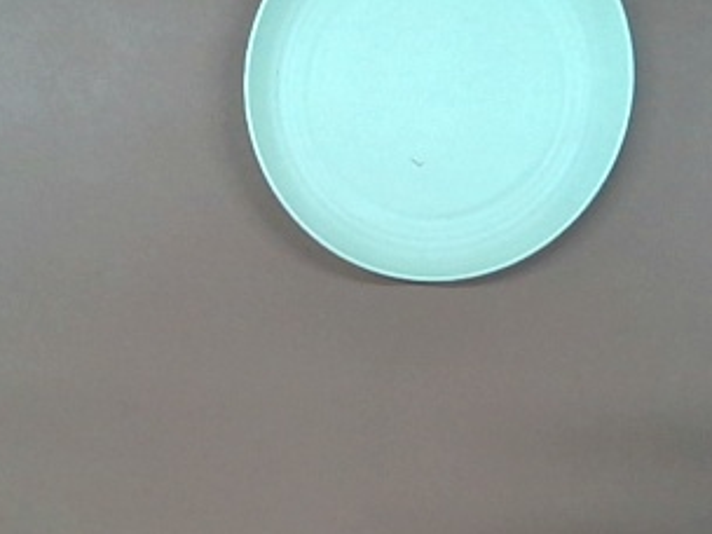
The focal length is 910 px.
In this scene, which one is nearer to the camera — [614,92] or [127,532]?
[614,92]

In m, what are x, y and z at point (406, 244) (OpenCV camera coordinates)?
(0.030, -0.013, 0.568)

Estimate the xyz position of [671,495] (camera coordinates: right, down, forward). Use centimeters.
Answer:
(20.5, 14.9, 58.9)

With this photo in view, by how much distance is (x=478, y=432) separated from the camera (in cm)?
58.8

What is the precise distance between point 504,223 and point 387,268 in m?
0.08

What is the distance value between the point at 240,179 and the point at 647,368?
28.5cm

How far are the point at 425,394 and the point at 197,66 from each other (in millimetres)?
251

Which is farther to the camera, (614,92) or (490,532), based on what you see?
(490,532)

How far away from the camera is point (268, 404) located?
23.19 inches

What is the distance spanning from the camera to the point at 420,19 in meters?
0.56

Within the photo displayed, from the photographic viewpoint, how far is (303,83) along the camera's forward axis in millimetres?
562

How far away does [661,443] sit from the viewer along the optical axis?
0.59m

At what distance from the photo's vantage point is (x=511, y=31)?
0.56 m

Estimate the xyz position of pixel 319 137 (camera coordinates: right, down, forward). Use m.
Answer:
(-0.023, -0.078, 0.565)

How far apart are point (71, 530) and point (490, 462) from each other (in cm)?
28.9

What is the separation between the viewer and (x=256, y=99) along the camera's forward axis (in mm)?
554

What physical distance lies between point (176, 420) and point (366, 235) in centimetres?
17.5

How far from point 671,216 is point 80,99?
1.225ft

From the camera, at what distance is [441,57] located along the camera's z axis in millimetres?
566

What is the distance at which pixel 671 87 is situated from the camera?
569mm
